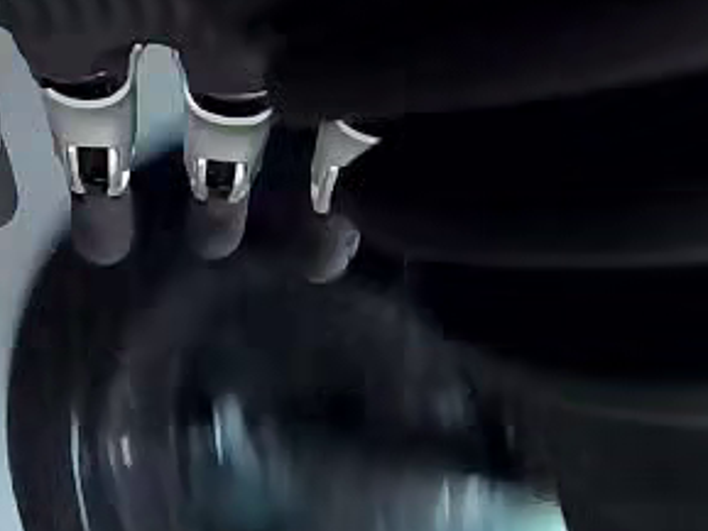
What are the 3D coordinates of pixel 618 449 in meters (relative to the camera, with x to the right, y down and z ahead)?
(0.041, 0.029, 0.121)

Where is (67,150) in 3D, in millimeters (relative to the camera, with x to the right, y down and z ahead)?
(-60, -24, 153)

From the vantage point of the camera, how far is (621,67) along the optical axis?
0.07 meters

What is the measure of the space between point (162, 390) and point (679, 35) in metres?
0.52

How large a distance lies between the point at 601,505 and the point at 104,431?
47.5 cm

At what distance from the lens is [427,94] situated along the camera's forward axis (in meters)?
0.07

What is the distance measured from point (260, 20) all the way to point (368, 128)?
0.02m

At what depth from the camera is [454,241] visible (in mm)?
91

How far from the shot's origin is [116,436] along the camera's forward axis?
0.54 meters

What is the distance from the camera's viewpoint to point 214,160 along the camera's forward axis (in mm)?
183

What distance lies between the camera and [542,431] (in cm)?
12.8

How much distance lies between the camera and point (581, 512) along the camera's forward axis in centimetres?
13.9

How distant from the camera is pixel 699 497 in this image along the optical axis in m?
0.12

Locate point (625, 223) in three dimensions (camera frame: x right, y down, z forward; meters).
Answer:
(0.028, -0.004, 0.083)

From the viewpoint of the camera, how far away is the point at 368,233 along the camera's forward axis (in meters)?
0.09
